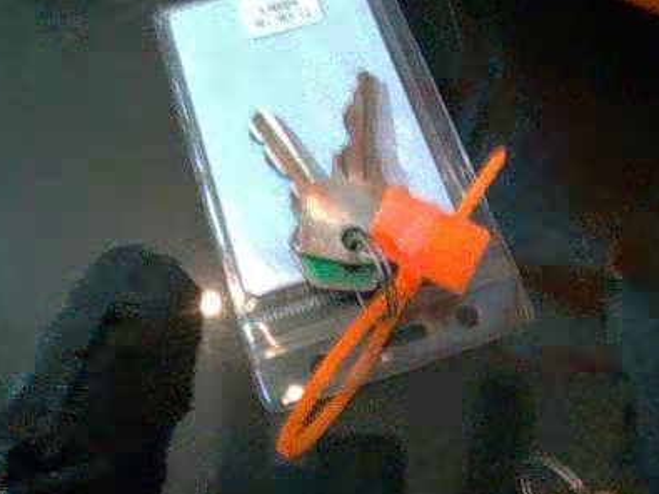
what is distance of the spot at pixel (417,117) to the camera
Reply in plain English.

It's about 6.7 inches away.

Where along the depth axis is the orange tag, counting from the camera? Reply in plain English.

Looks like 5.7 inches.

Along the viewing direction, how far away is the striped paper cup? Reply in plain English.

There isn't a striped paper cup in this view.

